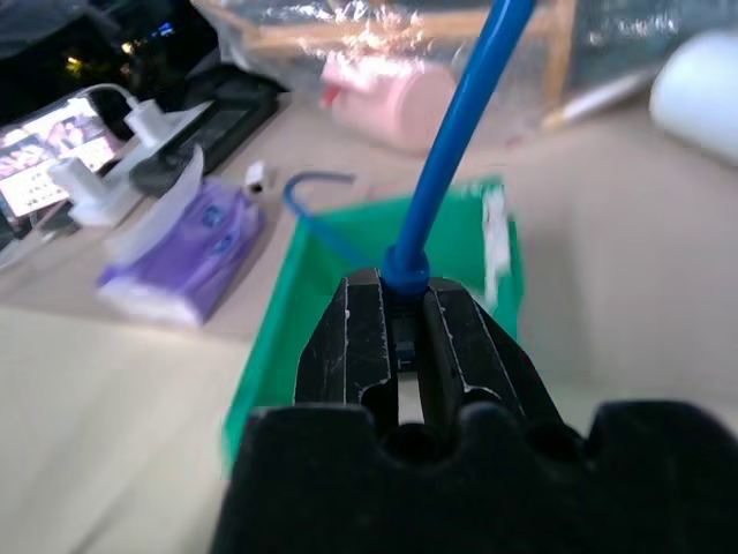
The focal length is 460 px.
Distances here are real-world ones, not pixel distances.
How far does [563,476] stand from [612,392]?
180 millimetres

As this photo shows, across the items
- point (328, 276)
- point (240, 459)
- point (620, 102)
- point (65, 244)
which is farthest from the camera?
point (65, 244)

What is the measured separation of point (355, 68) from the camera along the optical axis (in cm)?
35.7

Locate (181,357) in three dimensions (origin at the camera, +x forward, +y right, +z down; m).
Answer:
(0.350, -0.139, 0.062)

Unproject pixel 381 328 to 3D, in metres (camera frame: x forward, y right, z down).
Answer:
(0.074, 0.003, 0.008)

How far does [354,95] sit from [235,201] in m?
0.141

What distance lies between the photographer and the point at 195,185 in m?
0.372

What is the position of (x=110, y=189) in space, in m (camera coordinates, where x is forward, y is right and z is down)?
(0.570, -0.317, -0.110)

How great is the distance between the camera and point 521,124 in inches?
13.16

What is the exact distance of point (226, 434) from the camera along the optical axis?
19.2 cm

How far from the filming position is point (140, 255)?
1.135 ft

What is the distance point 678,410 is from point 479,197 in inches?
7.20

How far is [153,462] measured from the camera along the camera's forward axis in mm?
291

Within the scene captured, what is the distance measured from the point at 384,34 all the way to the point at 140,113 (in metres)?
0.407

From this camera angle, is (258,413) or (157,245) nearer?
(258,413)

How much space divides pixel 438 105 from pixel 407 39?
5.3cm

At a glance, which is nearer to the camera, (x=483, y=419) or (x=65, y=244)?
(x=483, y=419)

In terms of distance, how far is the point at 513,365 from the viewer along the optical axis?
0.071m

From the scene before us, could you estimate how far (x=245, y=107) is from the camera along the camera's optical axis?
0.597 m

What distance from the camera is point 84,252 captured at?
22.09 inches

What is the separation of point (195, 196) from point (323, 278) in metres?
0.171

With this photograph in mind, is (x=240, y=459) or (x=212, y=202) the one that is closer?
(x=240, y=459)

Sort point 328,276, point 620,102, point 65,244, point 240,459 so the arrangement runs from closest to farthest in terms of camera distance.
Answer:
point 240,459, point 328,276, point 620,102, point 65,244
